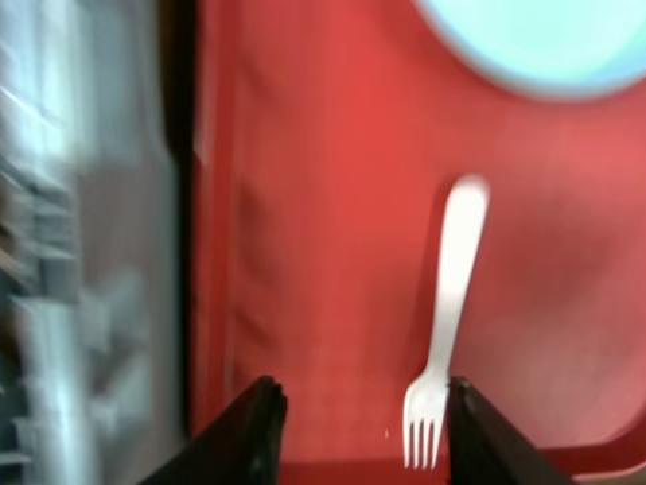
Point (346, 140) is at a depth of 8.4 inches.
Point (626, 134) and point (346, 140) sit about 6.3 inches from each other.
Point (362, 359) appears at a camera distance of 9.4 inches.
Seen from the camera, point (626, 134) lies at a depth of 9.0 inches.
